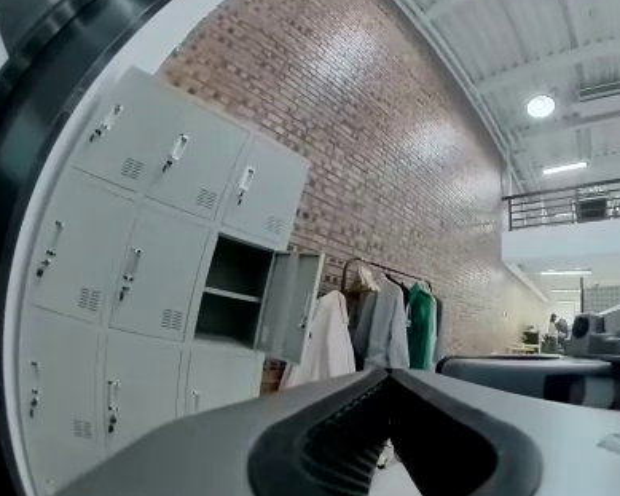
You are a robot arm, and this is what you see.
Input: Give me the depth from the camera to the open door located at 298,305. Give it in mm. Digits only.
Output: 896
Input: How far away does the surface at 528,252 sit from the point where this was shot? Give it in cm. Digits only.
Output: 322.1
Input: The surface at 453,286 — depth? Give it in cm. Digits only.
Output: 255.6
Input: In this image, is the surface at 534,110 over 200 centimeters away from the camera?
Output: Yes
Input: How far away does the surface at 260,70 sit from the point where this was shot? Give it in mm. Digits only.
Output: 1489
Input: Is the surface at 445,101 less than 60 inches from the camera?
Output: No
